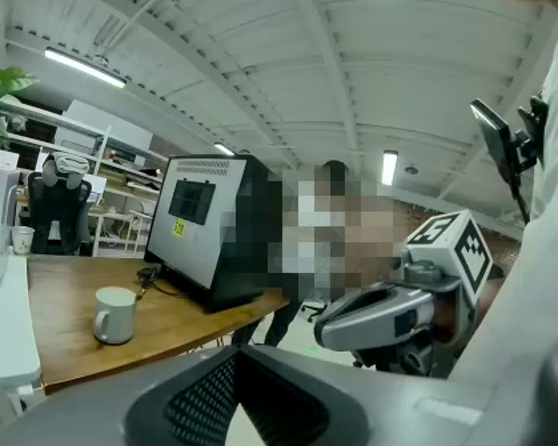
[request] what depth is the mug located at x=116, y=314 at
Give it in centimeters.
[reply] 25.7 centimetres
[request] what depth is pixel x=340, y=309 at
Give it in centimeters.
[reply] 18.7 centimetres
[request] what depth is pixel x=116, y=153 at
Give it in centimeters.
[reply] 263.6 centimetres
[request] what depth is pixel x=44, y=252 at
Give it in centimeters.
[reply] 89.2 centimetres
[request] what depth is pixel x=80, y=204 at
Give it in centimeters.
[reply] 116.1 centimetres
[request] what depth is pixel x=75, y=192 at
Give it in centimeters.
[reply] 107.4 centimetres
